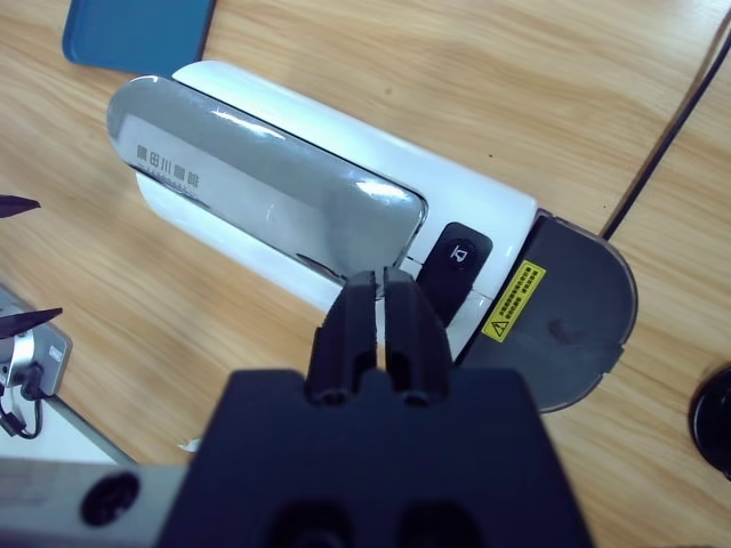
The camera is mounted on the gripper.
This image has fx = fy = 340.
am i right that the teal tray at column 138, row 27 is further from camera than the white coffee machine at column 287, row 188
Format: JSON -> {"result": true}
